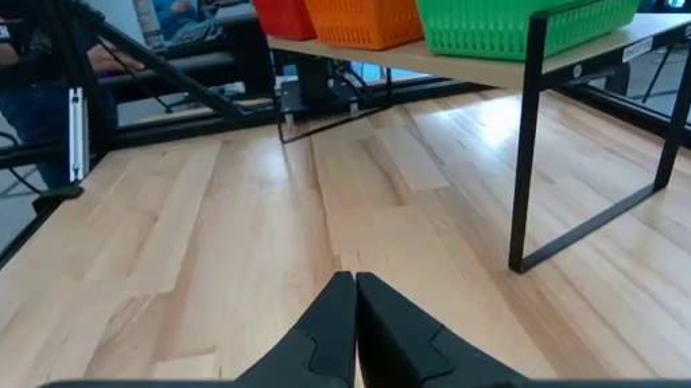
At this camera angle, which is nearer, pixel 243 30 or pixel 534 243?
pixel 534 243

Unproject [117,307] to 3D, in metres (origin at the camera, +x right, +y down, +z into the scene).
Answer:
(-0.184, 0.092, 0.337)

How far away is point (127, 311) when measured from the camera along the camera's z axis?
0.333m

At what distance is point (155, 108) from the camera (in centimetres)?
92.0

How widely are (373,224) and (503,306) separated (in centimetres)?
14.5

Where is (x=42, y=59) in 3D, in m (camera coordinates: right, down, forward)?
(-0.449, -0.199, 0.624)

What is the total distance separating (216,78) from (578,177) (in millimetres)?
806

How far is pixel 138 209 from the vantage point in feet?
1.633

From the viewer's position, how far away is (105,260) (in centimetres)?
40.5

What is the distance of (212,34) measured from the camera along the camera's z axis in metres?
1.080

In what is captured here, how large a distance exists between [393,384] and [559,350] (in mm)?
231

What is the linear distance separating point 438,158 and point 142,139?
489 millimetres

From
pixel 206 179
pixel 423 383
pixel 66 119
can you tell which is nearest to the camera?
pixel 423 383

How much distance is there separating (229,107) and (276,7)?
0.239 meters

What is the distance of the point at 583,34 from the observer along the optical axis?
0.968 ft

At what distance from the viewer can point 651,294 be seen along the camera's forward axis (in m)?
0.295

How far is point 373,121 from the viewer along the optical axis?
0.668m

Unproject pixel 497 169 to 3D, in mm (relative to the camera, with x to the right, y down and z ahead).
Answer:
(164, -26, 483)

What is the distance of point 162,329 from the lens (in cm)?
30.9

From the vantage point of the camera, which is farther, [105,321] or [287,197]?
[287,197]

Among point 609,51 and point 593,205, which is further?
point 593,205

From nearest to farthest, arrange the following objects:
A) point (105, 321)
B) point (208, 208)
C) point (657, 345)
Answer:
1. point (657, 345)
2. point (105, 321)
3. point (208, 208)

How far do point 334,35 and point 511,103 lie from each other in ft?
1.185
